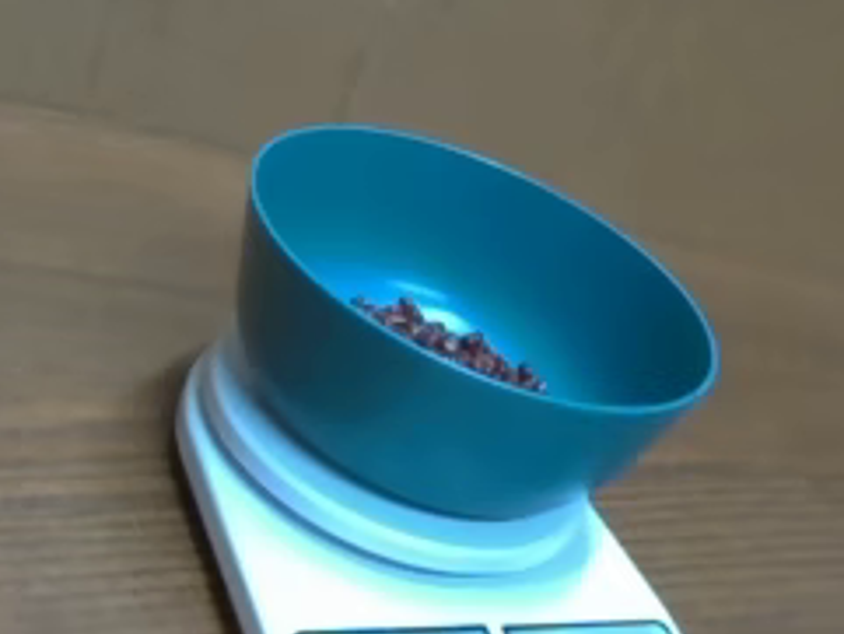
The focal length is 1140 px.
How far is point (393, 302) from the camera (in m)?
0.454
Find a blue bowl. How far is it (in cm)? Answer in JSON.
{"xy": [393, 218], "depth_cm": 45.0}
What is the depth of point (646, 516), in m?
0.476
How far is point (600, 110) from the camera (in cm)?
72.3
